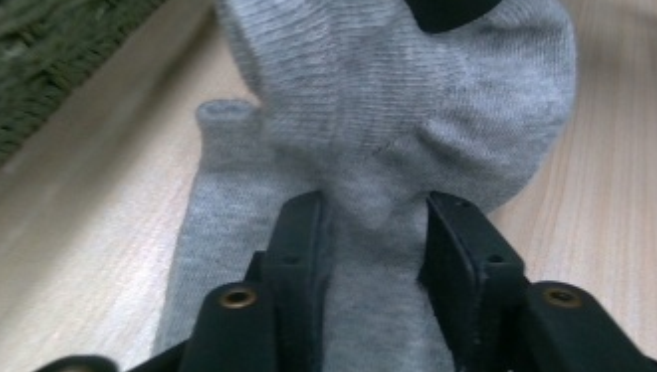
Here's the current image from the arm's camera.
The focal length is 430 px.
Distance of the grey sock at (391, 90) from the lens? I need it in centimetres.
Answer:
The grey sock at (391, 90) sits about 8.6 cm away.
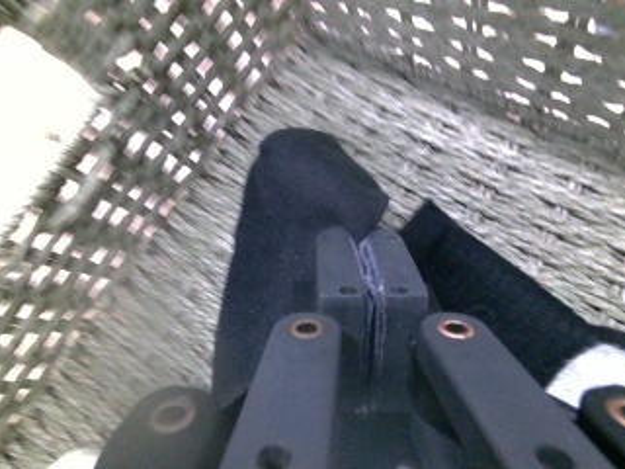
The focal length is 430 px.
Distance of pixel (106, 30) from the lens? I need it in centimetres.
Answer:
Pixel (106, 30) sits about 11.8 cm away.
